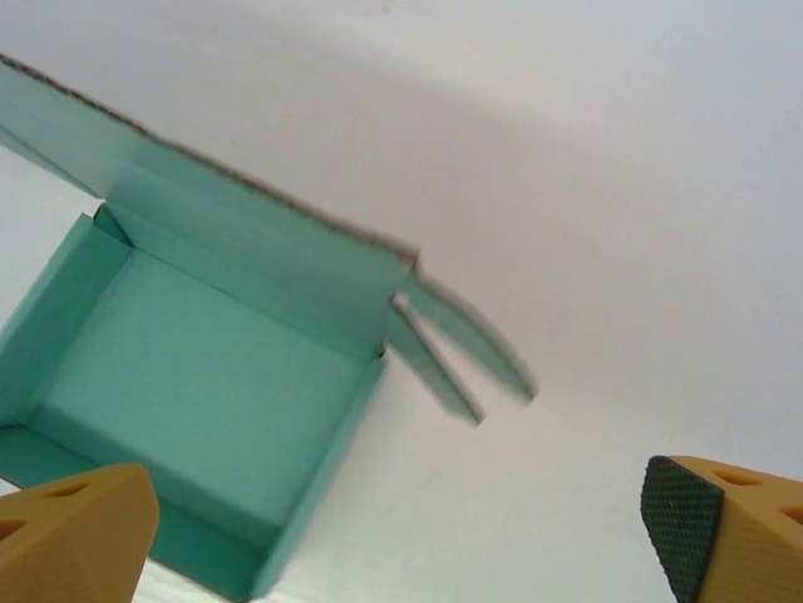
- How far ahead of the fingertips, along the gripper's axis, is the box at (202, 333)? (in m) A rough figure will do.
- Looks like 0.14 m.
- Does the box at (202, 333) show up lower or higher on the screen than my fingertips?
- The box at (202, 333) is higher in the image.
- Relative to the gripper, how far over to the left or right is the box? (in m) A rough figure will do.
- Roughly 0.10 m left.
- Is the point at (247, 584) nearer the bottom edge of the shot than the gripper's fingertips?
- Yes.
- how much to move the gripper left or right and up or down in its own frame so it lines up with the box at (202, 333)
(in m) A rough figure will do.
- It's 0.10 m left and 0.05 m down.
